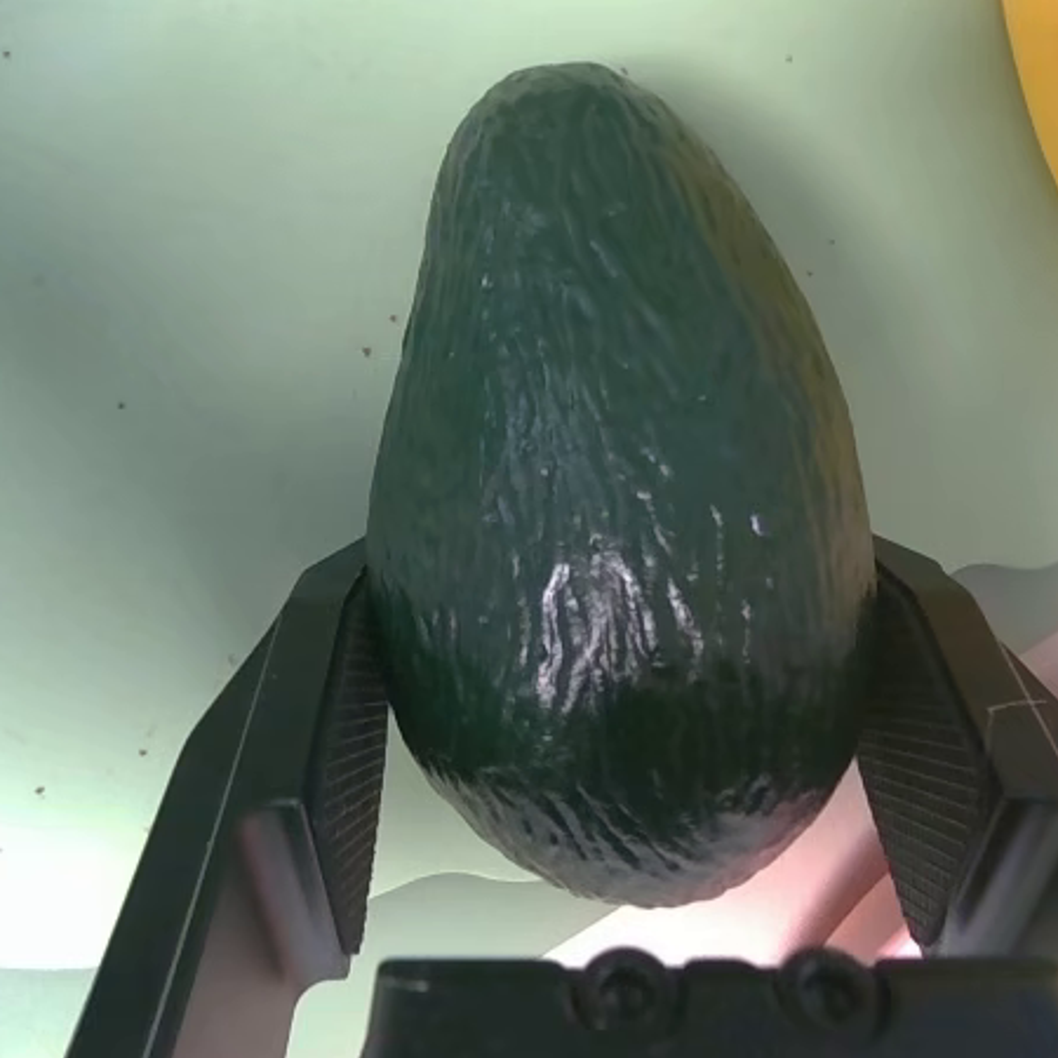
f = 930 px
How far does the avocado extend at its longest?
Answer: roughly 3.5 inches
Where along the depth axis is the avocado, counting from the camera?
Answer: roughly 3.4 inches
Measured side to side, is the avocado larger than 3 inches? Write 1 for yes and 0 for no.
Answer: 0
